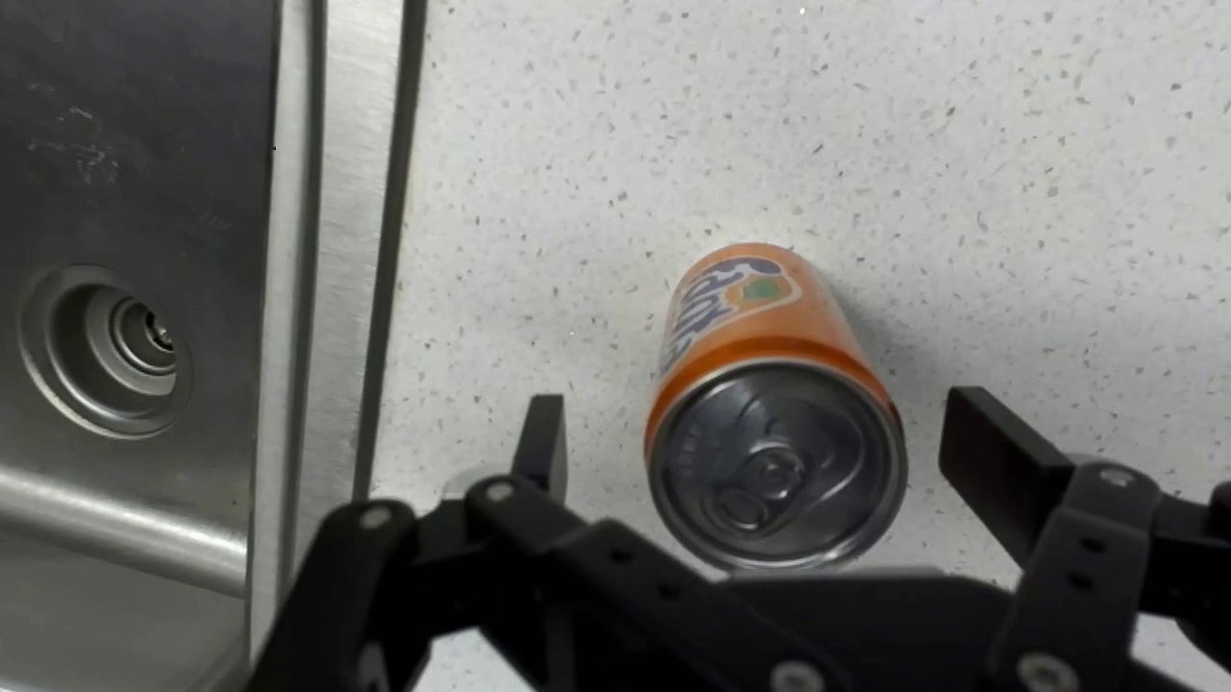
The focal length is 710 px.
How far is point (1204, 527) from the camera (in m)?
0.11
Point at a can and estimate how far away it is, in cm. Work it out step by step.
Position in the image: (775, 445)
Edges: (651, 407), (893, 403)
Span in pixels = √((893 − 651)² + (407 − 403)²) = 242 px
Physical span ≈ 5.0 cm
Distance = focal length × physical span / span in pixels = 710 × 5.0 / 242 = 14.7 cm
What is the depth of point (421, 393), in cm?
26.9
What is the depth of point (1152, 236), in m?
0.22
